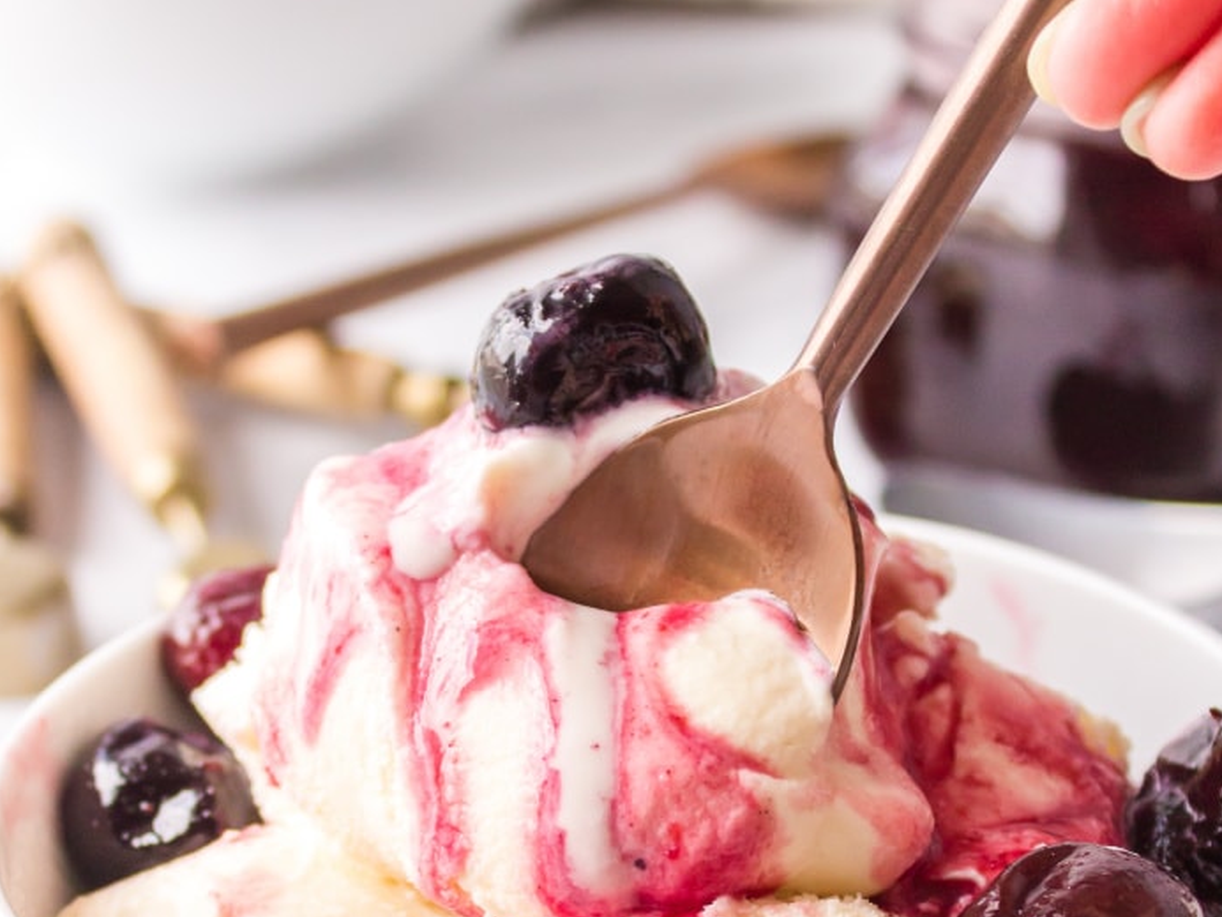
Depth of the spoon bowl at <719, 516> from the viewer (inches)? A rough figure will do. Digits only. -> 12
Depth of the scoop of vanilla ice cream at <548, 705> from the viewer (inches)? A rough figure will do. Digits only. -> 12
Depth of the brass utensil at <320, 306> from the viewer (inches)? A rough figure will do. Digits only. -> 19
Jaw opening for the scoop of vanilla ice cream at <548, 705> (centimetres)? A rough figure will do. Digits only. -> 6
